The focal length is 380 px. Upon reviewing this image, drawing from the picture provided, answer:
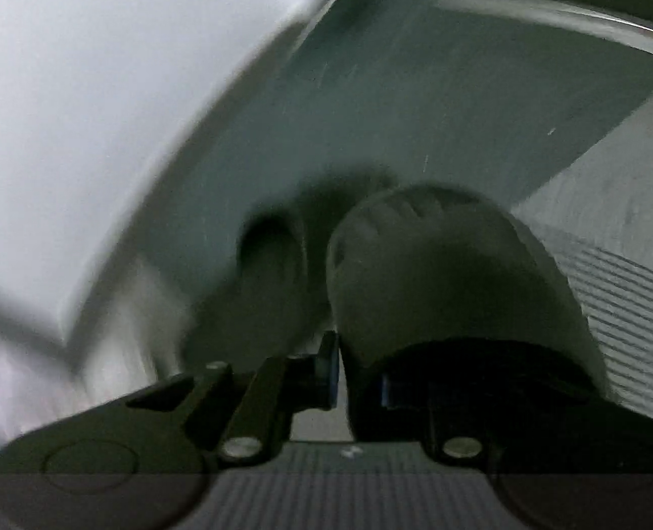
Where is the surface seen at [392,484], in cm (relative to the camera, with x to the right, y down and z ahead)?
(1.0, 3.4, 5.0)

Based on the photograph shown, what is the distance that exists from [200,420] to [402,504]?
43 mm

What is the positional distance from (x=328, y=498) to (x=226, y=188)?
55.0 centimetres

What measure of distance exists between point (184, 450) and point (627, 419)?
83mm

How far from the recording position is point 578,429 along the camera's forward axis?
0.052 m

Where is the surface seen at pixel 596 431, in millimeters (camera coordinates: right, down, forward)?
(49, 31, 51)

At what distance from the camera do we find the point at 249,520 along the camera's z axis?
0.143 ft

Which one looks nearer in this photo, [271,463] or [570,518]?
[570,518]

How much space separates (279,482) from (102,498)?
2.9cm

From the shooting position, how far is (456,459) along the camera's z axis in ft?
0.176

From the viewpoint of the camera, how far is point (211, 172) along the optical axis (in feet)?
1.833

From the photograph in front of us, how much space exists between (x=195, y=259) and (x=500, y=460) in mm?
519

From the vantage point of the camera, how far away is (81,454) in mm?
50

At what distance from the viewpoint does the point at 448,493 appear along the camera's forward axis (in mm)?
47

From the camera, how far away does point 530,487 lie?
0.142 ft

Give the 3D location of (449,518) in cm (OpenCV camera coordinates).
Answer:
(1.7, 3.6, 4.2)

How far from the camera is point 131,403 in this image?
0.235 feet

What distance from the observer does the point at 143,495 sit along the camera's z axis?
0.147 feet

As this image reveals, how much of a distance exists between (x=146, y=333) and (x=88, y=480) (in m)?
0.483
